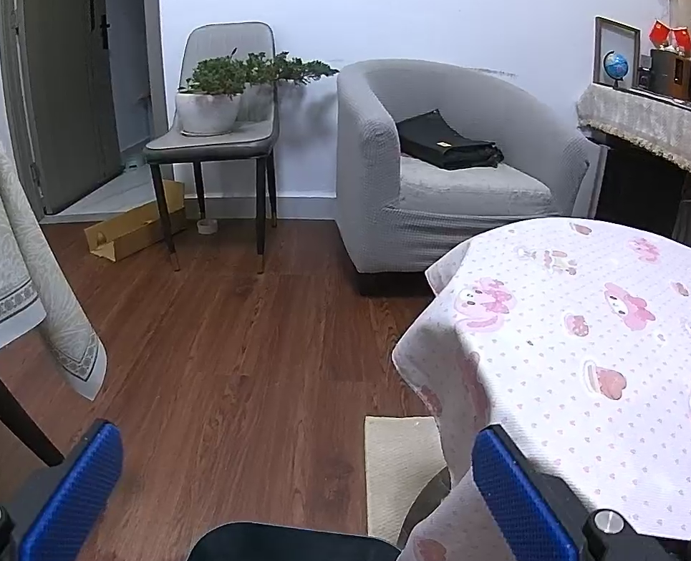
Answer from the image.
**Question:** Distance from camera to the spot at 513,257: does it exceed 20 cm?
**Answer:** Yes

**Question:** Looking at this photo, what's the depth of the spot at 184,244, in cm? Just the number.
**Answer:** 161.5

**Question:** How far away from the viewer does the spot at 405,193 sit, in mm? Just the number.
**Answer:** 1116

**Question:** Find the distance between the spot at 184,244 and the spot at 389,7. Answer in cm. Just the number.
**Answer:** 121.3

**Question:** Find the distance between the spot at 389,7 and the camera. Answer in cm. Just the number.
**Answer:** 142.8

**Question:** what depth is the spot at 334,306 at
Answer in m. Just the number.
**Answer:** 1.263

